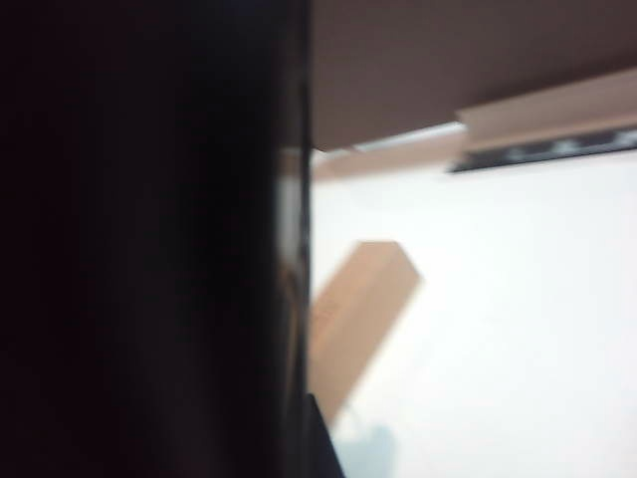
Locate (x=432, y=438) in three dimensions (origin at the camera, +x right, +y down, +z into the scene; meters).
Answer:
(0.091, 0.169, 0.382)

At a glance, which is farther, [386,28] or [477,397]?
[386,28]

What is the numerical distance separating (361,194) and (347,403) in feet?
1.517

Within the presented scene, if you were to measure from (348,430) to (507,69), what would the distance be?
561 mm

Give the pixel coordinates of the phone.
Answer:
(148,240)

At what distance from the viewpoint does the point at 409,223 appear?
674mm

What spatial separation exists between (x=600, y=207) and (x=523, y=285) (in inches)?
5.01

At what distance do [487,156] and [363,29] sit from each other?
30.1 cm

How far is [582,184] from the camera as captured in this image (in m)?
0.533

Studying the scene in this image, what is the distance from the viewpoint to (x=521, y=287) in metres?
0.460

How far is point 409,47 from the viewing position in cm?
74.7

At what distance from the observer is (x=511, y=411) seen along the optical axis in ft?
1.192

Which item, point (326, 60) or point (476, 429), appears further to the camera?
point (326, 60)

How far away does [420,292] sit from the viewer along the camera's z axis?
53.8 cm

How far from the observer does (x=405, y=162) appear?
2.800 ft

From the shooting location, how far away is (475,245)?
552mm

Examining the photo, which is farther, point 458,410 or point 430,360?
point 430,360

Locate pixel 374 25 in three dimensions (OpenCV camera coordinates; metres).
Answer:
(0.084, -0.351, 0.752)
